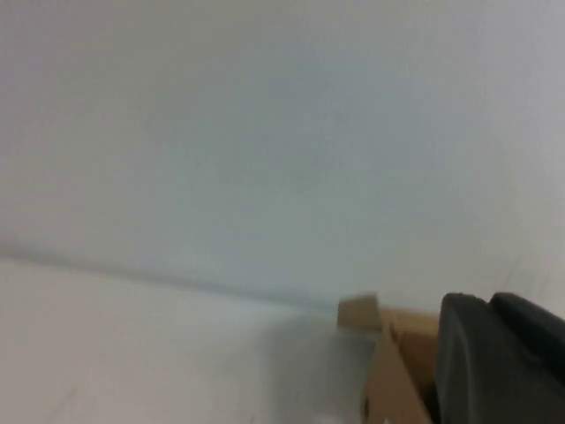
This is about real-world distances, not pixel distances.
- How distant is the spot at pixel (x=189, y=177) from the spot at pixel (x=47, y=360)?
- ~29.1cm
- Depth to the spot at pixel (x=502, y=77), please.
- ~67.7cm
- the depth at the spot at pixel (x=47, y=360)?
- ~62.8cm
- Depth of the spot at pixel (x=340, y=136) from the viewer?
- ~71.6cm
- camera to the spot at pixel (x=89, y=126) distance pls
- ~71.6cm
